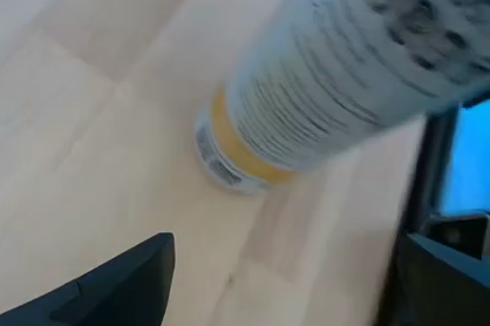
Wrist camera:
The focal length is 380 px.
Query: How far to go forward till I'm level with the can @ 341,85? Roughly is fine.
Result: 1 cm forward.
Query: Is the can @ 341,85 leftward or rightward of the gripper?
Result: That's right.
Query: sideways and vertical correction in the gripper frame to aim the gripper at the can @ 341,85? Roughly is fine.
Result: It's 1 cm right and 4 cm up in the gripper's frame.
